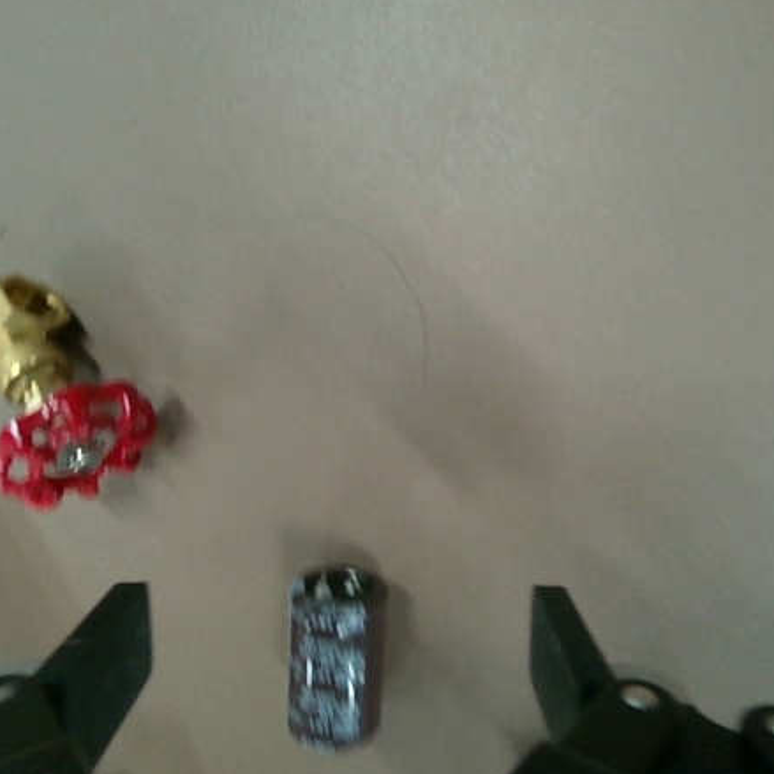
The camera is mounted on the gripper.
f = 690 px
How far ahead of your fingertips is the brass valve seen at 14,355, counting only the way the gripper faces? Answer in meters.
Looks like 0.061 meters.
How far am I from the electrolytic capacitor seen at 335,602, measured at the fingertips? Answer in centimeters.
It's 3.8 centimeters.
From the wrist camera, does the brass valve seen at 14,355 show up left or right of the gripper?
Easy: left.
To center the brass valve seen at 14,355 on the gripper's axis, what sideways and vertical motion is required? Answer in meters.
It's 0.109 meters to the left and 0.061 meters up.
